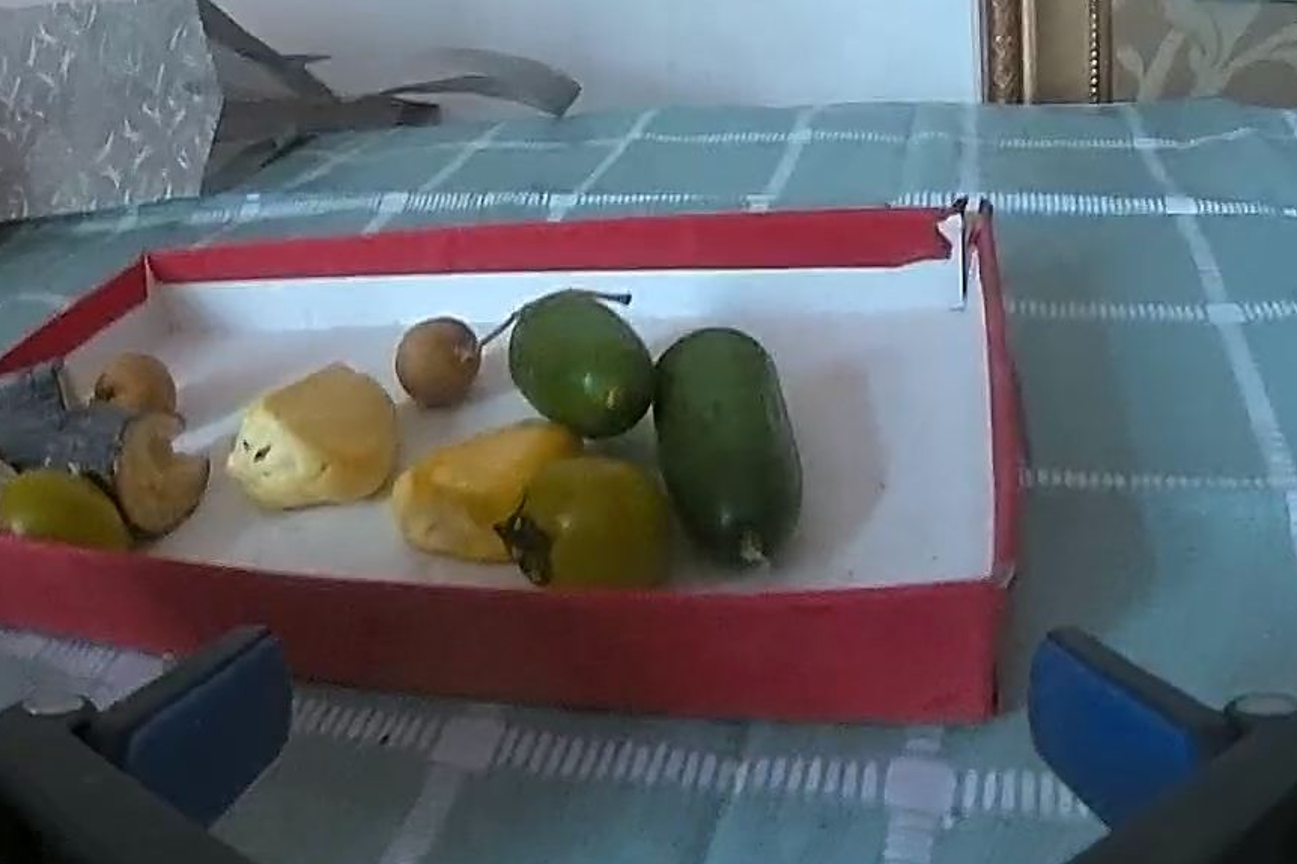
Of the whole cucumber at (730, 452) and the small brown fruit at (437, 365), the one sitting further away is the small brown fruit.
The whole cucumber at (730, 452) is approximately 3.1 centimetres in width.
